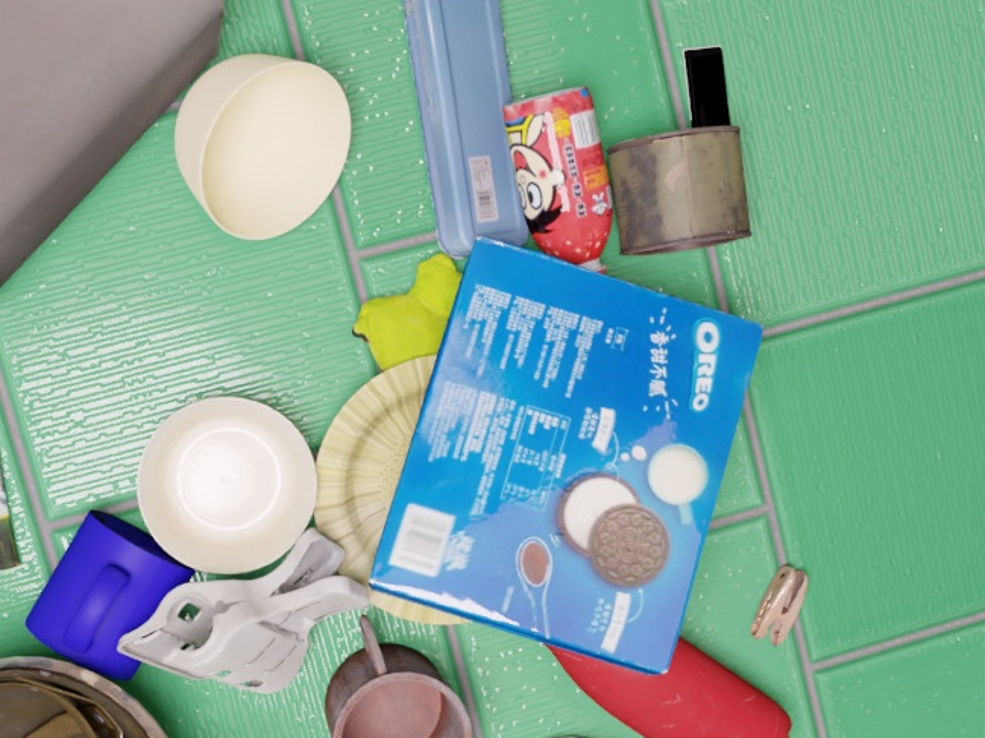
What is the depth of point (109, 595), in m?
0.86
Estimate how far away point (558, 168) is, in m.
0.90
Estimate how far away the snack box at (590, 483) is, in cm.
89.4
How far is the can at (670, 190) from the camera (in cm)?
94.1
